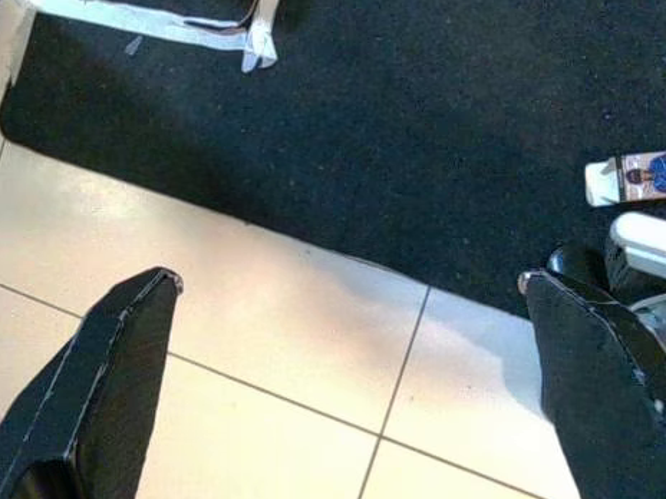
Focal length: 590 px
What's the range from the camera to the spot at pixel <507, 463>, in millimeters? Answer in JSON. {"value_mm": 661}
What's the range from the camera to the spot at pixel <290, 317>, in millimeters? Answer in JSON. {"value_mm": 693}
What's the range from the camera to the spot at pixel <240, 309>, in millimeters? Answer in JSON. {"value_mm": 702}
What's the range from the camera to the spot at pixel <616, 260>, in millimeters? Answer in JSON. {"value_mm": 607}
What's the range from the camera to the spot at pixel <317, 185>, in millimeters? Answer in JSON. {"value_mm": 669}
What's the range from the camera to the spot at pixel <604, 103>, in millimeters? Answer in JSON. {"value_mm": 616}
